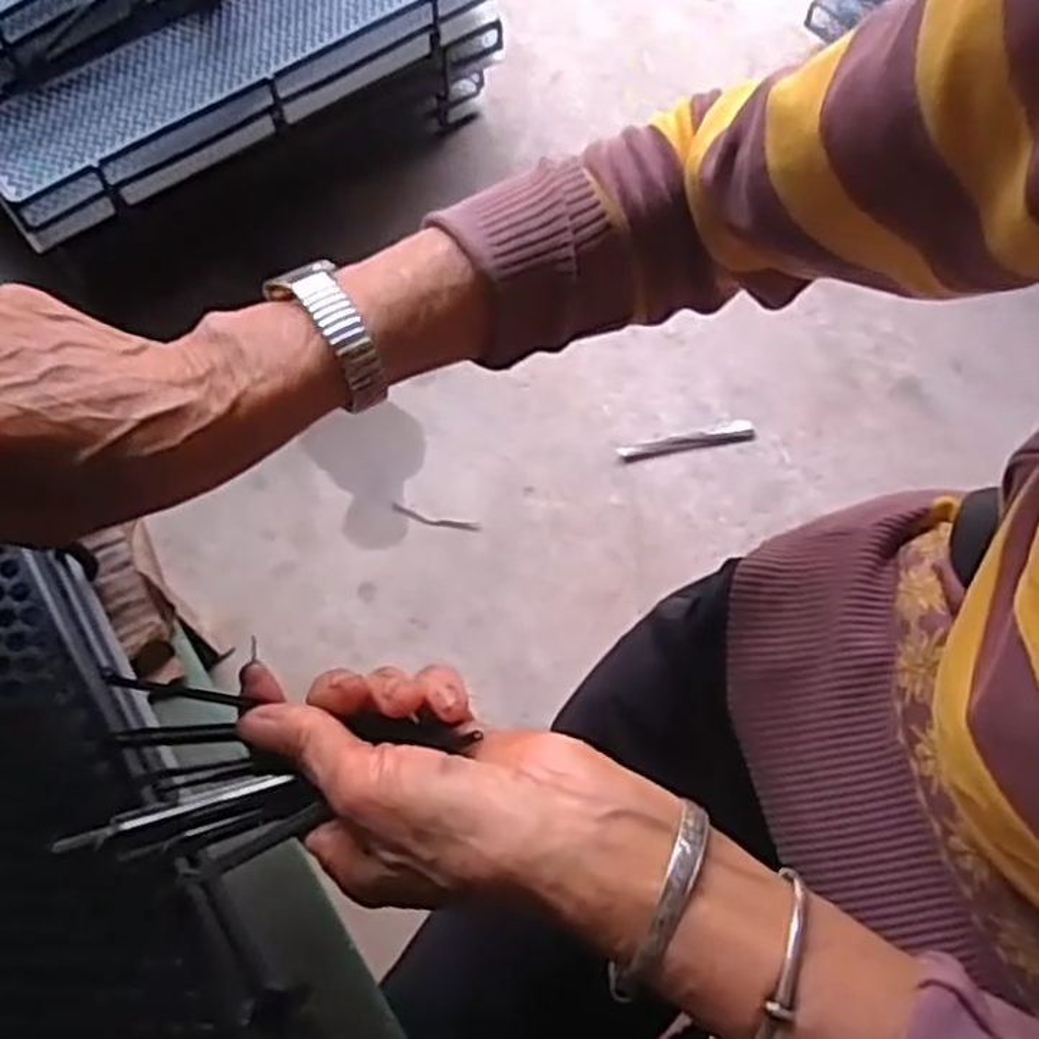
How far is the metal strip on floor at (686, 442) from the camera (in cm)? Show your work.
Edge pixels: (616, 454), (754, 428)
Physical size ≈ 17.1 cm
Size in pixels = √((754 - 616)² + (454 - 428)²) = 140 px
Focal length ≈ 970 px
Depth = focal length · physical size / size in pixels = 970 · 17.1 / 140 = 118.5 cm
